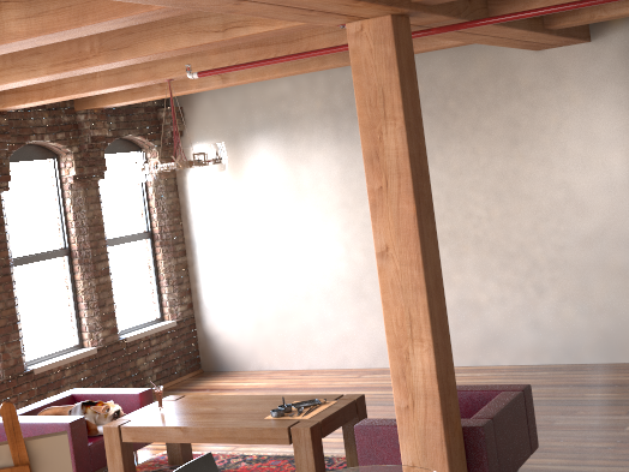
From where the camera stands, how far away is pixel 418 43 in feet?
29.8

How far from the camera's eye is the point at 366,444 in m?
6.85

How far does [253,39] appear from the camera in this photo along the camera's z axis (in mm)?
6713

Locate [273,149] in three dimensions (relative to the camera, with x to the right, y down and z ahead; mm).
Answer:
(-464, -966, 11827)

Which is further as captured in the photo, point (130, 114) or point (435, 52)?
point (130, 114)

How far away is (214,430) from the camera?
749 centimetres

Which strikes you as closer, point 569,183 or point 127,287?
point 569,183

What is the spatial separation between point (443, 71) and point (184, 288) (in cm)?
397

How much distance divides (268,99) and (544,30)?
3.95m

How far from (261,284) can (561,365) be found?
11.3 ft

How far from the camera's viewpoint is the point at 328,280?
11.7 m

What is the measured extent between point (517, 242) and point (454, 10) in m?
4.46

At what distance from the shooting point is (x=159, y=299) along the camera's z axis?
1223 centimetres

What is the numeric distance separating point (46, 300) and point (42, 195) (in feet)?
3.49

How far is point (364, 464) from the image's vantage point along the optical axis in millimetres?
6873

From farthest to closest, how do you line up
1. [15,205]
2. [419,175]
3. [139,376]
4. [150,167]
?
[139,376] → [15,205] → [150,167] → [419,175]

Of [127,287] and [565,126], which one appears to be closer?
[565,126]

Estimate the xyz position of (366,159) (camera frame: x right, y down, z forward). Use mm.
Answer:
(305, -452, 6238)

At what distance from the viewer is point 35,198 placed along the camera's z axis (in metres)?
10.5

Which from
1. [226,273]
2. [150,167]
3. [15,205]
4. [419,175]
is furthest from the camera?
[226,273]

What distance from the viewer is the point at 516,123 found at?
34.7 feet

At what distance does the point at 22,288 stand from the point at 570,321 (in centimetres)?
536

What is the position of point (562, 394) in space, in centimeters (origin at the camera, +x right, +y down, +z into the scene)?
(216, 138, 948)
